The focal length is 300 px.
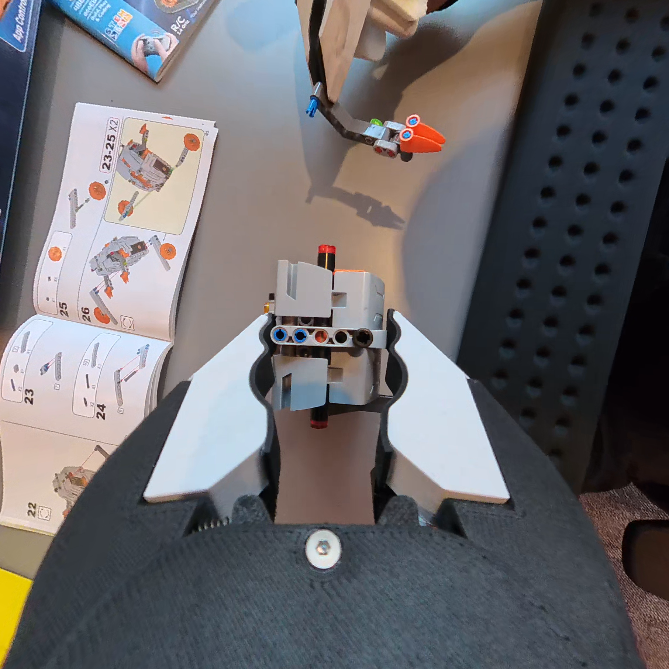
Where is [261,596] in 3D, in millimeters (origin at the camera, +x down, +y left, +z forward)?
(40, 11, 44)

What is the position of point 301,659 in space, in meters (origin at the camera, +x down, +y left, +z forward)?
(0.043, 0.004, 0.038)

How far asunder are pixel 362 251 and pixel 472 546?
0.704ft

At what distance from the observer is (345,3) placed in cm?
14.8

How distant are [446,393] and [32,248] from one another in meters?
0.353

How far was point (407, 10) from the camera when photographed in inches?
6.54

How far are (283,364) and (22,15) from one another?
0.349 m

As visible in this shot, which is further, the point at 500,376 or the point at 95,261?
the point at 95,261

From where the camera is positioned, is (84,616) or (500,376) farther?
(500,376)

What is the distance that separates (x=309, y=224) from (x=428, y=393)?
194 mm

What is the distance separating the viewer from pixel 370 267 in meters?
0.238

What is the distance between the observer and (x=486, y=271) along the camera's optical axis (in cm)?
21.9

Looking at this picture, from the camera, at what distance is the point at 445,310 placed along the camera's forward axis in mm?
233

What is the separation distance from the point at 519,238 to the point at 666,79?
139 millimetres

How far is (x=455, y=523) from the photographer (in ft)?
0.190

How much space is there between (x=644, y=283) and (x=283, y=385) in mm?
325

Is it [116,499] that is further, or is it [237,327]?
[237,327]

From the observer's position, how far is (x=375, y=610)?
0.042m

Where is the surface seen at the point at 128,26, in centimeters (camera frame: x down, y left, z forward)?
(-25.4, 17.0, 25.1)

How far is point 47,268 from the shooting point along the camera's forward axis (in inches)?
9.74

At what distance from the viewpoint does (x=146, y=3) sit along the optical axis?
25.2 cm

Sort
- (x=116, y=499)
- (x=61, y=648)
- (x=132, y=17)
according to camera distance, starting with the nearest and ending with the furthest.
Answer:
(x=61, y=648) → (x=116, y=499) → (x=132, y=17)

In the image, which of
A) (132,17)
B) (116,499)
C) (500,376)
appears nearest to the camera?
(116,499)
